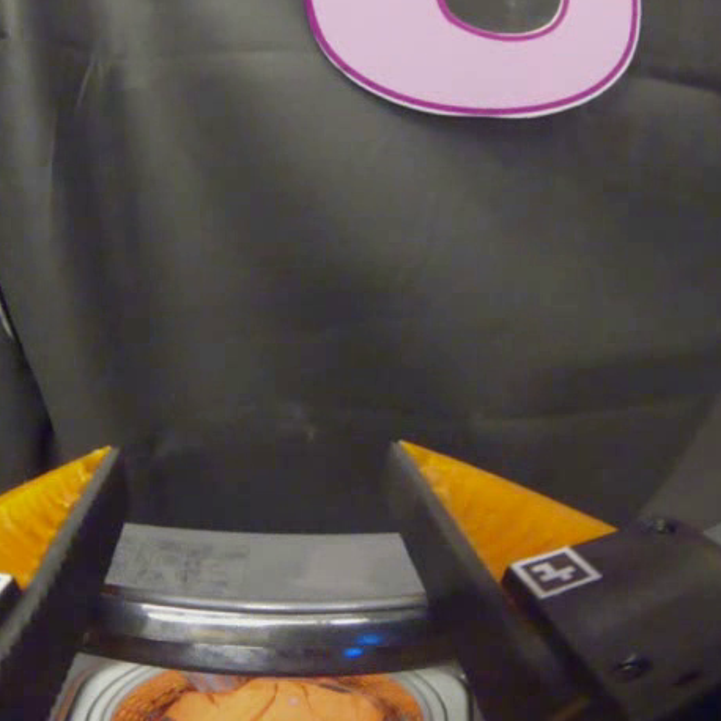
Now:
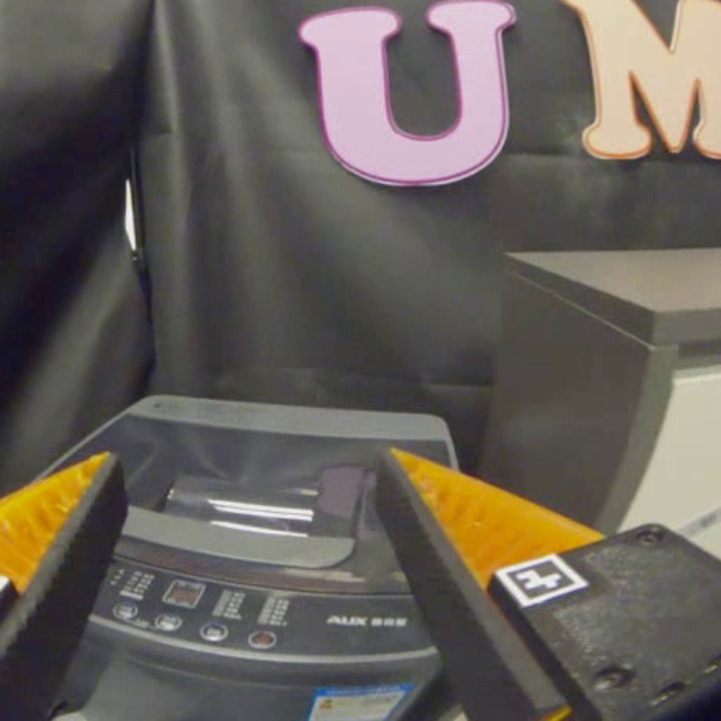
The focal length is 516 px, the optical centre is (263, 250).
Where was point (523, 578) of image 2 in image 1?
on the gripper
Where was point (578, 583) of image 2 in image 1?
on the gripper
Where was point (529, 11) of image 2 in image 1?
out of view
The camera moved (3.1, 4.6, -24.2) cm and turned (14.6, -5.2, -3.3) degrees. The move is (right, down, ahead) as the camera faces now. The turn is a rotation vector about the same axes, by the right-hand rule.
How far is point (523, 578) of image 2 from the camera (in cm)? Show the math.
Match in image 1: it moves with the camera, so can't triangulate
Depth by eye ≈ 6.6 cm
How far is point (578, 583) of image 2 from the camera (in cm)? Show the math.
Match in image 1: it moves with the camera, so can't triangulate
Depth by eye ≈ 5.9 cm
